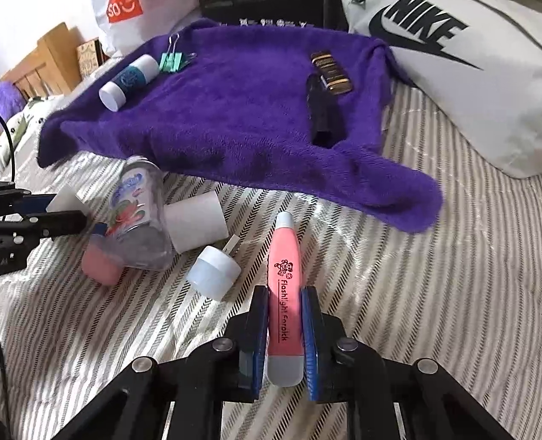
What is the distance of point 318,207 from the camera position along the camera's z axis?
160 millimetres

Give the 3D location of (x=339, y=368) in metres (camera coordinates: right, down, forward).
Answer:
(0.019, 0.043, 0.066)

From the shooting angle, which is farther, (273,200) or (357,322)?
(273,200)

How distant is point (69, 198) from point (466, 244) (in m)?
0.284

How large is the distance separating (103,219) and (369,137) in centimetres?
19.8

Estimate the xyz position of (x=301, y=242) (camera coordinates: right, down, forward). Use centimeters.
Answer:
(1.7, 1.3, 15.0)

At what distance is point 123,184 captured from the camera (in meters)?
0.143

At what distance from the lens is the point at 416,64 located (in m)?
0.190

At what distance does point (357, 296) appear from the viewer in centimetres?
13.0

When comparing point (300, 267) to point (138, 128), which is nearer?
point (300, 267)

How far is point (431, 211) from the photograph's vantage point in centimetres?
13.0

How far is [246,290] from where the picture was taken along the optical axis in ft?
0.455

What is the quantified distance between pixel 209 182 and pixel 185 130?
0.137 ft

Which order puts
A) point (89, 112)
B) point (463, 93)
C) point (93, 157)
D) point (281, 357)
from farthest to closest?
point (89, 112), point (93, 157), point (463, 93), point (281, 357)

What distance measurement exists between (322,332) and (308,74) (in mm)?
244

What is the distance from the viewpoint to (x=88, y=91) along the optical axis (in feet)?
0.802

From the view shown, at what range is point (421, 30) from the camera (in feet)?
0.533

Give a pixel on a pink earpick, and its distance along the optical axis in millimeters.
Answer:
(285, 299), 113 millimeters
